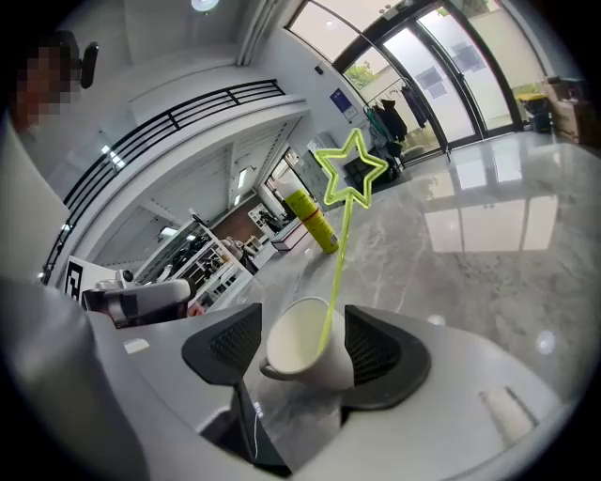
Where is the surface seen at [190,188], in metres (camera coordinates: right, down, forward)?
(-2.669, -1.162, 2.760)

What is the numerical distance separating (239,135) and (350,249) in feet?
9.182

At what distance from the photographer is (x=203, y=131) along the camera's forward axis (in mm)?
1645

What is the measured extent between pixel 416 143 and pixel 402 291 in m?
3.428

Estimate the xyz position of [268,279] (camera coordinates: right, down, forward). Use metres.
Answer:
(-0.130, 0.160, 0.515)

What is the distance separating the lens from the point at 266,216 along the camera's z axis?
5381 mm

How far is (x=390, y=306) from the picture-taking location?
0.536ft

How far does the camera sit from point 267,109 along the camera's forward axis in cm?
219.7

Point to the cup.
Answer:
(301, 353)

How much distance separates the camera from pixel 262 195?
532.1 centimetres

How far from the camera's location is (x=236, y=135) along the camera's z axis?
200.9 cm

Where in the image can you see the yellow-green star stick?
[345,224]

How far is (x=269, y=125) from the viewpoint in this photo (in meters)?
2.411

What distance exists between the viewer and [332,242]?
0.371 m

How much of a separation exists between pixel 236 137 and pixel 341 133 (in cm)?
221.7

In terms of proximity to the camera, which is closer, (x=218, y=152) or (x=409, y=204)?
(x=409, y=204)

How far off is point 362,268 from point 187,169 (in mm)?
3324

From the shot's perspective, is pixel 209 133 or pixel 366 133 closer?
pixel 209 133
